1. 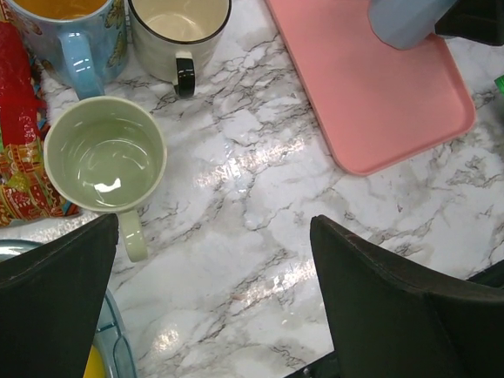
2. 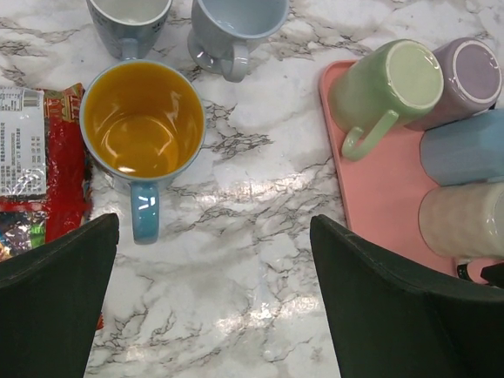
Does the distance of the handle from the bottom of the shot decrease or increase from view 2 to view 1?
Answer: increase
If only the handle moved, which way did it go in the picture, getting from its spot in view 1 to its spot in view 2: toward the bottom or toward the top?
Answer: toward the bottom
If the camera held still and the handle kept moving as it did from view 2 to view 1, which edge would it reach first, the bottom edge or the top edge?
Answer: the top edge
